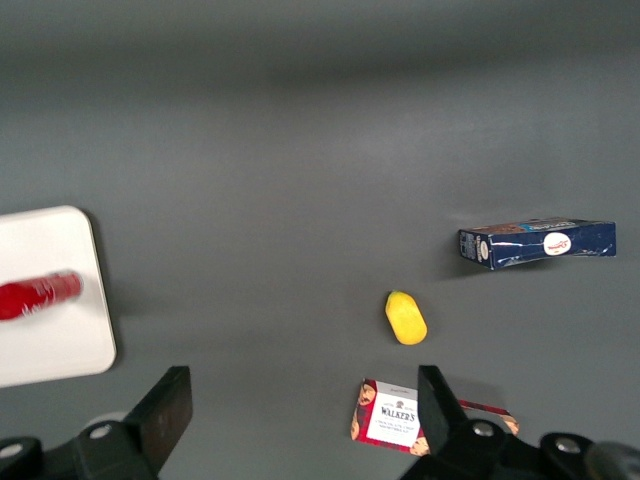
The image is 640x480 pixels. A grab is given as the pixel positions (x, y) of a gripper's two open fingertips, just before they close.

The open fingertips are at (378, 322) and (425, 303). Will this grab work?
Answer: Yes

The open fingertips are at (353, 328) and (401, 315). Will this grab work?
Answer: No

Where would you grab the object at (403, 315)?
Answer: [[383, 324], [423, 307]]

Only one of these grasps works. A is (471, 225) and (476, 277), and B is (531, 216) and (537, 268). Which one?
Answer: B

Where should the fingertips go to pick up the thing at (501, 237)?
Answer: [[539, 220], [541, 262]]

